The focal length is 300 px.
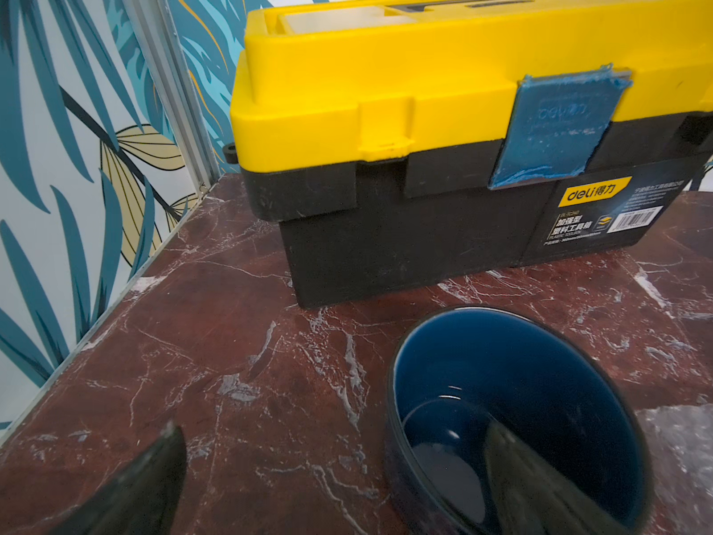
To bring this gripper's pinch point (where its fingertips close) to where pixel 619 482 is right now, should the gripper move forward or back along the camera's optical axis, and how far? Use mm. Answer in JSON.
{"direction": "forward", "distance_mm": 19}

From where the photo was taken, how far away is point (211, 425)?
7.47 inches

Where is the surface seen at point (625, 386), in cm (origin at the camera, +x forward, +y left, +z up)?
(21.7, -18.0, -7.5)

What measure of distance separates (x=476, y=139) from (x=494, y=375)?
12.1 centimetres

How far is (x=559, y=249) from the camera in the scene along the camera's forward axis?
0.914ft

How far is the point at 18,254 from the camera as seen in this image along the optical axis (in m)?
0.227

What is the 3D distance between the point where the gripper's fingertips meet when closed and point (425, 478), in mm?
34

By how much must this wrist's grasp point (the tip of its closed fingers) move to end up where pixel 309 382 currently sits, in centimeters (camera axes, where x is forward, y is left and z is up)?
(11.6, 2.7, -2.6)

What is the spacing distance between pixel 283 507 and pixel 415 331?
0.119 meters

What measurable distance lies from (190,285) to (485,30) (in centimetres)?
28.1

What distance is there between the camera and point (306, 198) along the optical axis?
0.162m

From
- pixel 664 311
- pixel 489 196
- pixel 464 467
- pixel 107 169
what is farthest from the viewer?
pixel 107 169

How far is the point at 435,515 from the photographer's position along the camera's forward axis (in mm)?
104

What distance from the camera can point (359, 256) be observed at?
0.218 metres

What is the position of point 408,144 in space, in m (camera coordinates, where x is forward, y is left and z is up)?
(0.158, -0.026, 0.060)

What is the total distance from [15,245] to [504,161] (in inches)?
14.65

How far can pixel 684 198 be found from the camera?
372 millimetres

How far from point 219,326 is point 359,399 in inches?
5.06

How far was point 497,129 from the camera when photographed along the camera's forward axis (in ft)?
0.548

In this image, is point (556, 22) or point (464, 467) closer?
point (556, 22)

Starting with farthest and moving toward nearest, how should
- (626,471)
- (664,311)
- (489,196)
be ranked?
(664,311), (489,196), (626,471)

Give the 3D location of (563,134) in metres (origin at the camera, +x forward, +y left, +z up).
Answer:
(0.180, -0.117, 0.071)

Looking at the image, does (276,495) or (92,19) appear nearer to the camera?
(276,495)

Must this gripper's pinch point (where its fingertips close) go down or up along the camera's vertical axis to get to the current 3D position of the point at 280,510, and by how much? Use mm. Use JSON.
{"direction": "down", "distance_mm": 74}

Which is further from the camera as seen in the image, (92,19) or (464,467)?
(92,19)

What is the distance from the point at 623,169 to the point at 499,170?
118 millimetres

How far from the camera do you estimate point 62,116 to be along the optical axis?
255 millimetres
